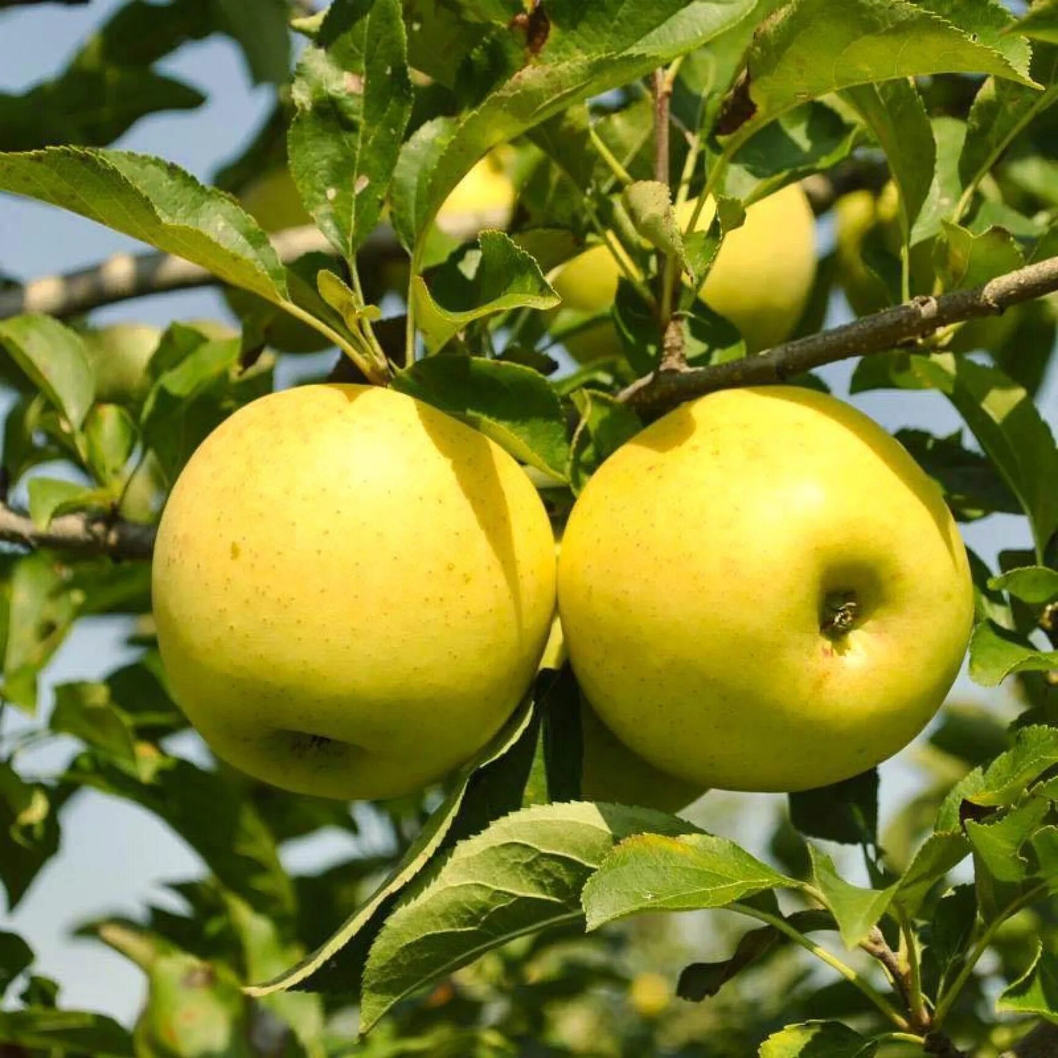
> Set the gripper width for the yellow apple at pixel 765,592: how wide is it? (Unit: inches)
3.0 inches.
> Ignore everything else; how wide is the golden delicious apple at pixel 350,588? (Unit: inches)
3.0 inches.
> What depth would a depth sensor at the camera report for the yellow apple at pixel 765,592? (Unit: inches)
16.5 inches.
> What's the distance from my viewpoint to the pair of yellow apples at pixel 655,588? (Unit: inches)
16.7 inches.
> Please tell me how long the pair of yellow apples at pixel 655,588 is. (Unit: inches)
6.0 inches.
